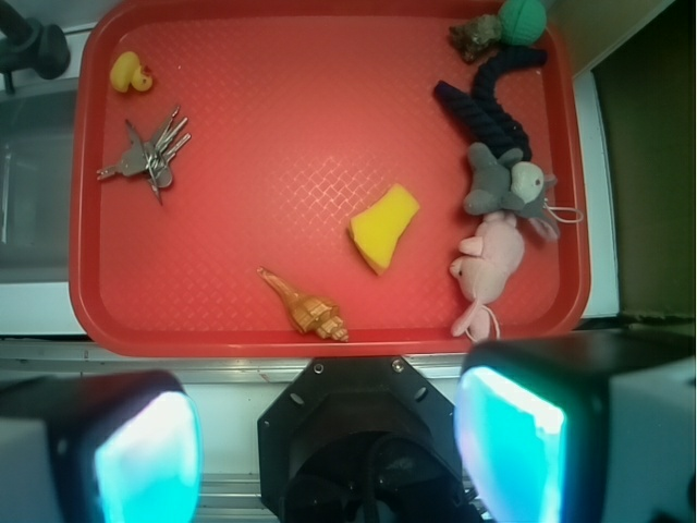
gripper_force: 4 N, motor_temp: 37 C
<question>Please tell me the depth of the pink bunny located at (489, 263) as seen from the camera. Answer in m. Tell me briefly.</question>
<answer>The camera is 0.267m from the pink bunny located at (489, 263).</answer>
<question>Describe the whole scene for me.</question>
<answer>A red tray holds a small yellow duck, a bunch of keys, a spiral shell, a yellow piece of sponge, and a group of soft toys and other items along its right side. The glowing fingers of a gripper are visible at the bottom of the view.</answer>
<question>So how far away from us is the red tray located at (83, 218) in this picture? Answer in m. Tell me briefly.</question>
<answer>Somewhere near 0.269m.</answer>
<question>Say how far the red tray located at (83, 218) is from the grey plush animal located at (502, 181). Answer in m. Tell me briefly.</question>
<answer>About 0.323m apart.</answer>
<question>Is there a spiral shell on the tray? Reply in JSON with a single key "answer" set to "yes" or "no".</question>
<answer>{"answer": "yes"}</answer>
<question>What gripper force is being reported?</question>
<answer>The reported gripper force is 4 N.</answer>
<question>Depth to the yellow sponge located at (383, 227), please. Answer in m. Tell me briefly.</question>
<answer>0.276m.</answer>
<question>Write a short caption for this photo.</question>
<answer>A robot gripper hovers over a tray of small assorted objects.</answer>
